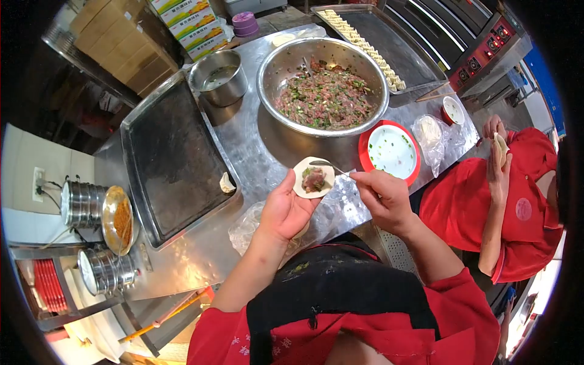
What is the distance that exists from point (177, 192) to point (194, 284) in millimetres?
304

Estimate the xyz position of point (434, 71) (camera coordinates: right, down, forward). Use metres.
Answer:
(0.606, -0.459, 0.468)

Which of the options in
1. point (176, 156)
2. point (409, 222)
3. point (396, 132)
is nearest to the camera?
point (409, 222)

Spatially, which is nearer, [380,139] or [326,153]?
[380,139]

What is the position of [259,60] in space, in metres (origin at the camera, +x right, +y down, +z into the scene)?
(-0.095, -0.448, 0.565)

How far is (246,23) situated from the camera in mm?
1268

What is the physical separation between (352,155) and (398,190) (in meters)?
0.318

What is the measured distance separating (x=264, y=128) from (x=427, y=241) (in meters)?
0.570

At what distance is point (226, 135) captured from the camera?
1.781 ft

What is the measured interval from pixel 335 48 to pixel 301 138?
0.322 m

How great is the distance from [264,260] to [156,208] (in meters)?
0.482

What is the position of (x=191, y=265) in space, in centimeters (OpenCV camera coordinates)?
(-29.5, 25.7, 49.2)

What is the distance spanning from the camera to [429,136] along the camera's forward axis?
394 millimetres

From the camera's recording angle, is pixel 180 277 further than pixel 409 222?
Yes

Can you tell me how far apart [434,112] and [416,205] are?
0.375 metres

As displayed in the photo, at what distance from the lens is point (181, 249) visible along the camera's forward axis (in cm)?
49.8

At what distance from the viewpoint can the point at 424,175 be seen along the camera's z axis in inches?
18.67

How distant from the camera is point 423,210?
1.879 ft

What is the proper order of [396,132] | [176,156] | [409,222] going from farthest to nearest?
[176,156] > [396,132] > [409,222]

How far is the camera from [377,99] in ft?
1.397

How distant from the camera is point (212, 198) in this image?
0.514m

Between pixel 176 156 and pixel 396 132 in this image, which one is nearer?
pixel 396 132

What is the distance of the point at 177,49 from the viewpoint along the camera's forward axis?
4.488 feet
